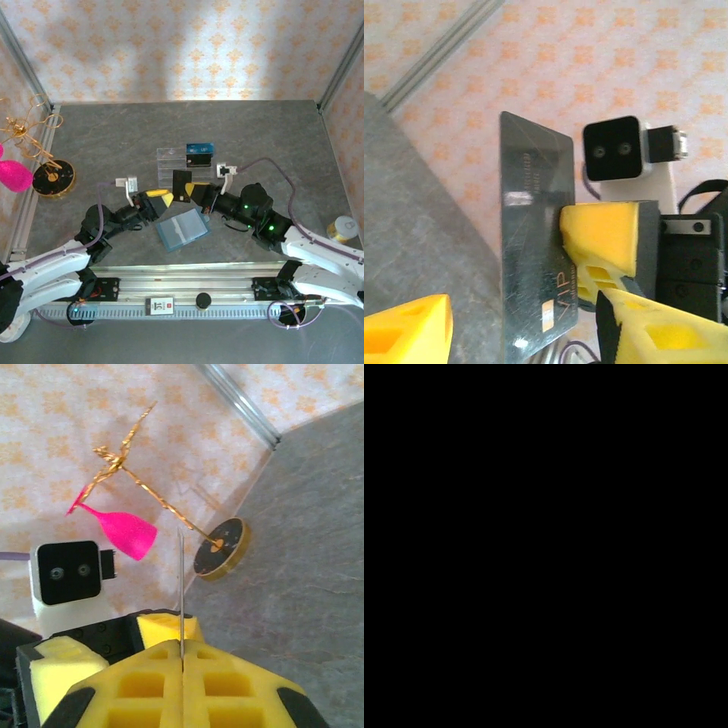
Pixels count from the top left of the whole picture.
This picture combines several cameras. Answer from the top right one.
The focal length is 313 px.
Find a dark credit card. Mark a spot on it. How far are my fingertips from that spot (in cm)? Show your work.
Where the fingertips would meet: at (527, 306), depth ≈ 9.4 cm
Dark credit card: at (531, 238), depth ≈ 11.6 cm
Forward = object depth − fingertip depth = 11.6 − 9.4 = 2.2 cm
Right of the fingertips ≈ 0.2 cm
Down from the fingertips ≈ -1.7 cm
Straight-line distance = √(forward² + right² + down²) = √(2.2² + 0.2² + (-1.7)²) = 2.8 cm
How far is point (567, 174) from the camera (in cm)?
14.1
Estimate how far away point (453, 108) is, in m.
0.825
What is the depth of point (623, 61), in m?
0.723
